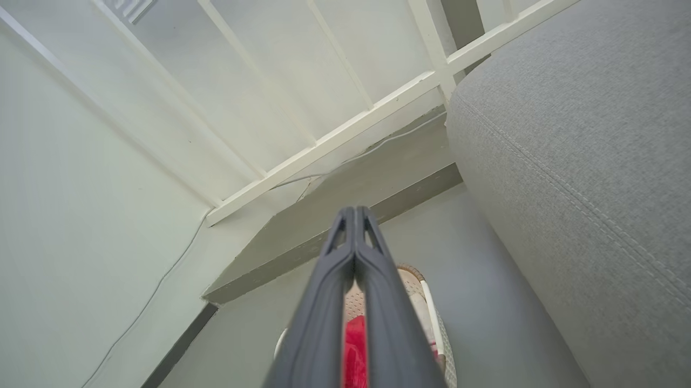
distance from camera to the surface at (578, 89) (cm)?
I'd estimate 24.0cm.
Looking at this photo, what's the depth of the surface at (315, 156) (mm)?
About 792mm.
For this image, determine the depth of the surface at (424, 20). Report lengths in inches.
Maybe 24.2in.
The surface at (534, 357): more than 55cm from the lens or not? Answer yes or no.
No.
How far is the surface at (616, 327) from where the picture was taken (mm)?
169mm.
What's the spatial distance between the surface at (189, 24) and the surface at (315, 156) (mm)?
They're about 568mm apart.
